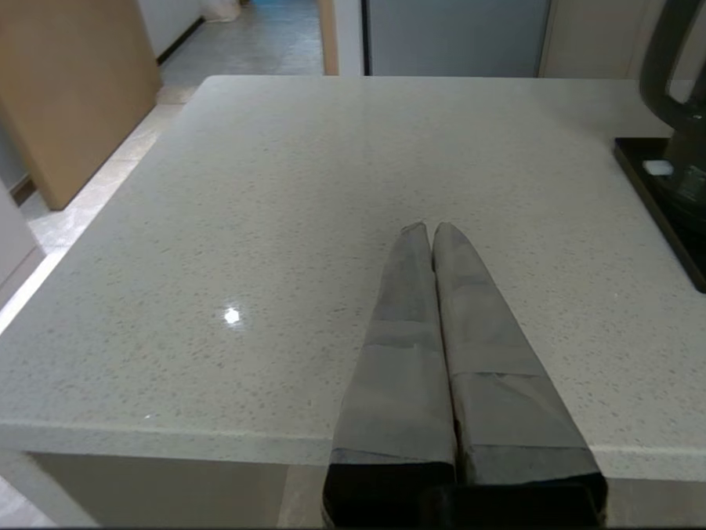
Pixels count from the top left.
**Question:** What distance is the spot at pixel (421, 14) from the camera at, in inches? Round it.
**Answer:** ~72 in.

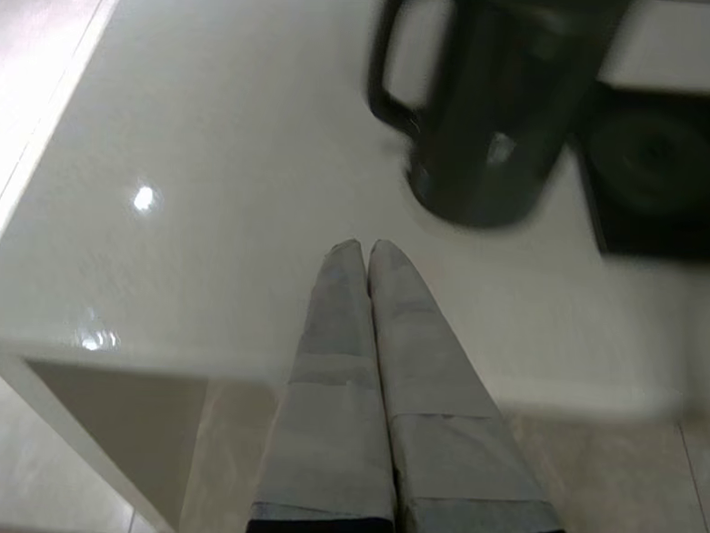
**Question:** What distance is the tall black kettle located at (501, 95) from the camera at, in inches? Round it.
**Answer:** ~19 in.

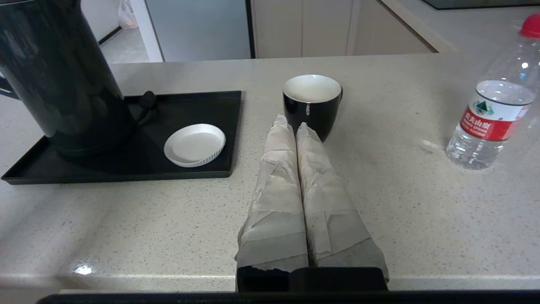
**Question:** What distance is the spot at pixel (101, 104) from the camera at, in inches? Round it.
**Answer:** ~17 in.

